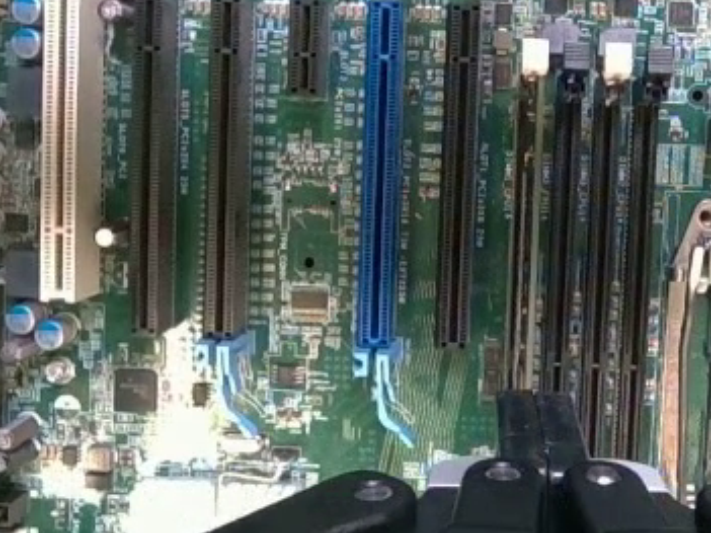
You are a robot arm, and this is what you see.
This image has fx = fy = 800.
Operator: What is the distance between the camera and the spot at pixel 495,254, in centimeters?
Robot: 21.0cm
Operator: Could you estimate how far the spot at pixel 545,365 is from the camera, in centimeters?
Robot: 21.0cm
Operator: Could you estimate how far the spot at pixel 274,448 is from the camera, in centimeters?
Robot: 22.6cm
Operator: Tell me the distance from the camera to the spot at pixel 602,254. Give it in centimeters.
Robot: 20.4cm
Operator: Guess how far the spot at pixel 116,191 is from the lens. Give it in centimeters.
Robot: 22.2cm
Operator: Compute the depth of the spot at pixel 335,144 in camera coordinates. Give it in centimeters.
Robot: 21.3cm
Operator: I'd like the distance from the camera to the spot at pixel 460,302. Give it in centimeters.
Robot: 20.6cm
